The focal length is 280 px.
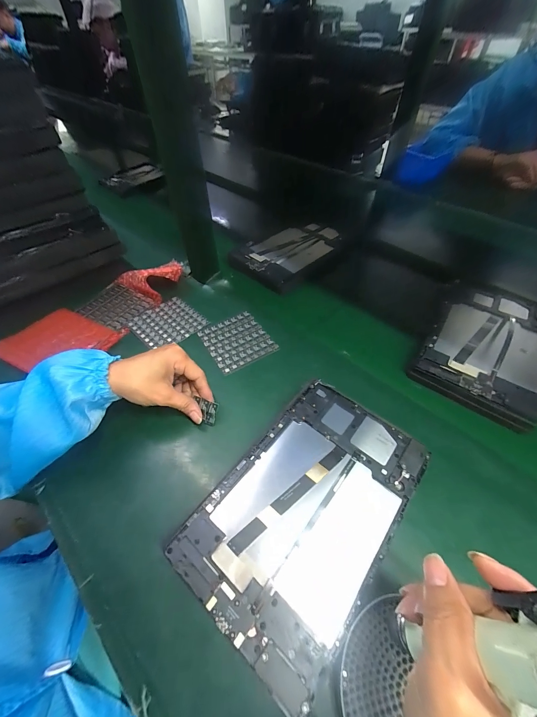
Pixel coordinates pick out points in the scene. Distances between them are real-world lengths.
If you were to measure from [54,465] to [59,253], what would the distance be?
362 millimetres

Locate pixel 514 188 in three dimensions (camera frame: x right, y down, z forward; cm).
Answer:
(71.8, -49.7, 80.8)

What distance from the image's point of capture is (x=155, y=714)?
20.3 cm

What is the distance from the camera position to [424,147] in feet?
3.047

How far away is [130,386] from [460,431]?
15.64 inches

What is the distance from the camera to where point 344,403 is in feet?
1.096

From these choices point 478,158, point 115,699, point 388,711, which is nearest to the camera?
point 388,711

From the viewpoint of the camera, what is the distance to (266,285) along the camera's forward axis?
51.8cm

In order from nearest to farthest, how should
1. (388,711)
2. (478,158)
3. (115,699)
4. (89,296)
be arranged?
(388,711) < (115,699) < (89,296) < (478,158)

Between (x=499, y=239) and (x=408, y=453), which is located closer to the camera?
(x=408, y=453)

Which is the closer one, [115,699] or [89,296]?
[115,699]

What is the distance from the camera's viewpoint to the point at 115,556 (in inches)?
10.44

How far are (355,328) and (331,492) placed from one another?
0.881ft

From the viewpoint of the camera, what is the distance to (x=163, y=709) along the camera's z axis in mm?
205

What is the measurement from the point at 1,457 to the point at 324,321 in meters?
0.452

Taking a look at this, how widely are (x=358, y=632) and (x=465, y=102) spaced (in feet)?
4.372

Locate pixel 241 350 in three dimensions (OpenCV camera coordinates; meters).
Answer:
(-0.040, -0.012, 0.422)

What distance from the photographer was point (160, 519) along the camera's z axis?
284 mm

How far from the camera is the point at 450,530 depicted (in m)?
0.270

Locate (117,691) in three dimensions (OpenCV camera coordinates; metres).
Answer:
(-0.152, 0.335, 0.278)

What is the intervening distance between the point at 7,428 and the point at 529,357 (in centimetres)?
65.1

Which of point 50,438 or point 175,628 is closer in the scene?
point 175,628

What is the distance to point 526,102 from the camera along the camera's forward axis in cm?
81.6
